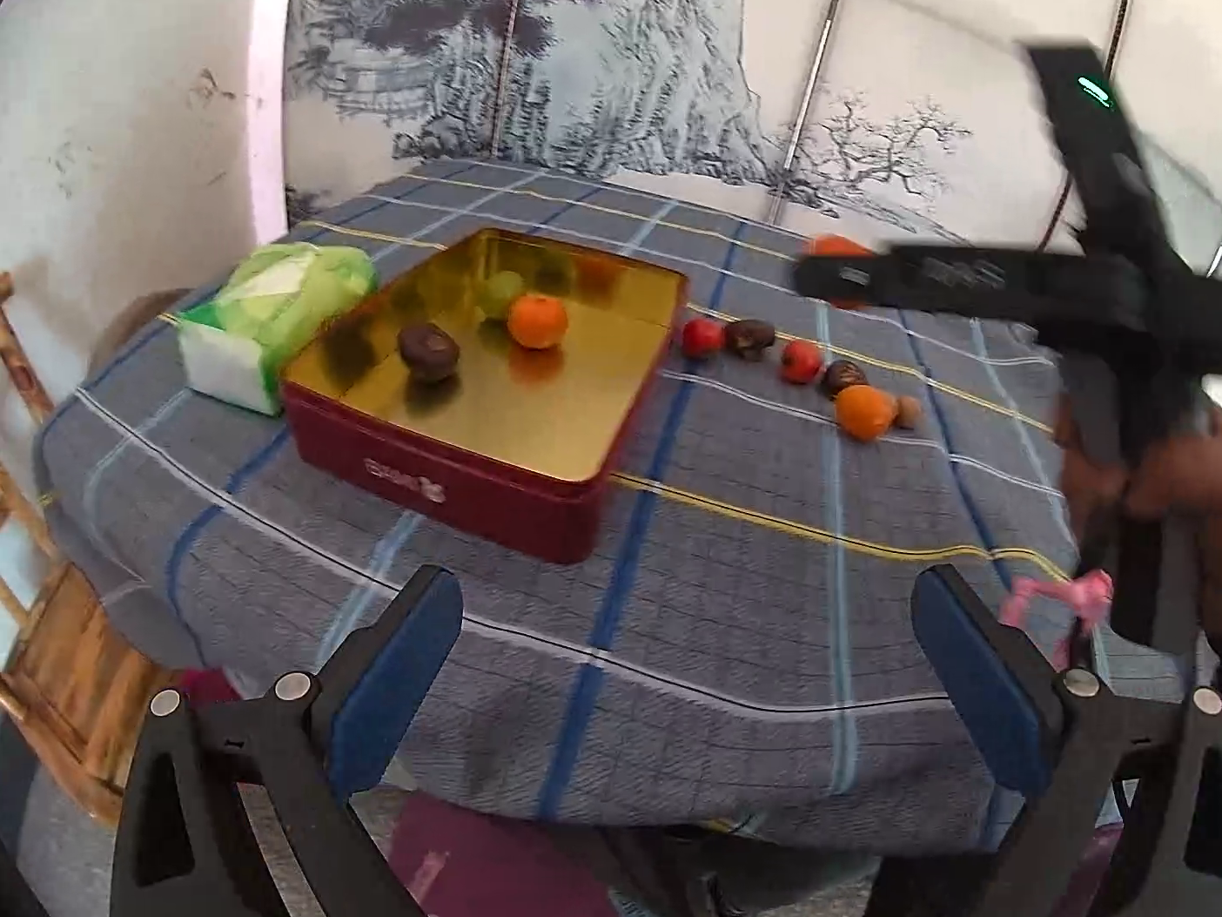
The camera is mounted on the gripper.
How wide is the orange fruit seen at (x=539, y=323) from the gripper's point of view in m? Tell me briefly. My estimate is 0.040 m.
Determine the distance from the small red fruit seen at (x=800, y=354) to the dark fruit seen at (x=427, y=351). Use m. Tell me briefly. Approximately 0.252 m.
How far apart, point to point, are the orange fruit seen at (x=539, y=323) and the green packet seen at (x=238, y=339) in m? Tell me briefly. Approximately 0.194 m.
